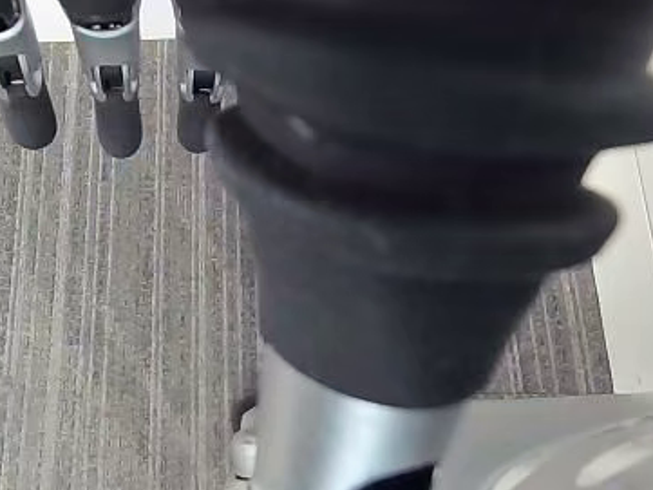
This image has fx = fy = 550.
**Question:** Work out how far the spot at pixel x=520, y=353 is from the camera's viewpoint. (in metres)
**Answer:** About 0.659 metres.

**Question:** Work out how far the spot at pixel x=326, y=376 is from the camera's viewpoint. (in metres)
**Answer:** About 0.077 metres.

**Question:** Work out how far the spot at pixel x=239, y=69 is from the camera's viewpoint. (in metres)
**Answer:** About 0.064 metres.

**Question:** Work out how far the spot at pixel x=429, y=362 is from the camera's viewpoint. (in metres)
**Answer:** About 0.075 metres.

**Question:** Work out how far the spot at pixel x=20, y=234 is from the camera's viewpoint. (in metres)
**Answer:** About 0.613 metres.

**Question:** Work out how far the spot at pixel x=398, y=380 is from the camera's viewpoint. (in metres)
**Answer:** About 0.076 metres.

